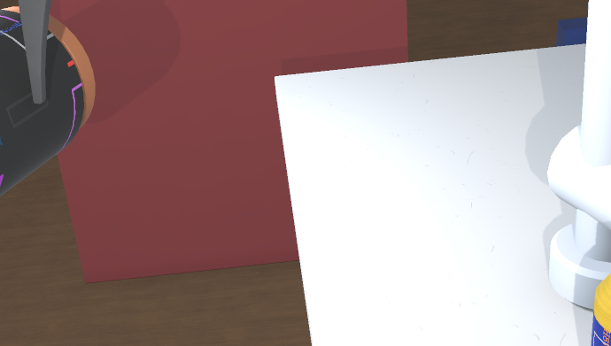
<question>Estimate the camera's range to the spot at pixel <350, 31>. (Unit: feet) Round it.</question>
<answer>Approx. 7 feet</answer>
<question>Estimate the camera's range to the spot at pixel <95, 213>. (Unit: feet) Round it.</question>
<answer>Approx. 8 feet</answer>
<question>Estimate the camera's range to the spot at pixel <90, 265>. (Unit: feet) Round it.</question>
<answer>Approx. 8 feet</answer>
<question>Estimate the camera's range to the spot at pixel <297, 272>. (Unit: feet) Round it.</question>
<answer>Approx. 8 feet</answer>
